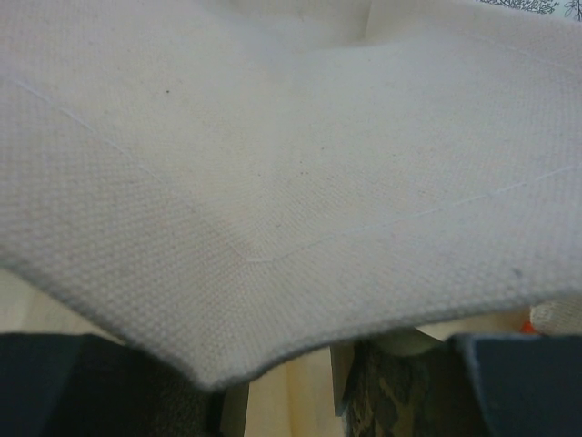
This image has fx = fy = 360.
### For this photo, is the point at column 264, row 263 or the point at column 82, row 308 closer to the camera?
point at column 82, row 308

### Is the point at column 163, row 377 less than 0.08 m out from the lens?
yes

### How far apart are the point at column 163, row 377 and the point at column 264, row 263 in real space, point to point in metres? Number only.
0.032

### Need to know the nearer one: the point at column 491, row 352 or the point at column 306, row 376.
point at column 491, row 352

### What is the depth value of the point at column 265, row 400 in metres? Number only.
0.288

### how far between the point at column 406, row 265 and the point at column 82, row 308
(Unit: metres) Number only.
0.050

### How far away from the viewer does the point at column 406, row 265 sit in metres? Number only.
0.061

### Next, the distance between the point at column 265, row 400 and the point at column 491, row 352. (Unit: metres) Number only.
0.291

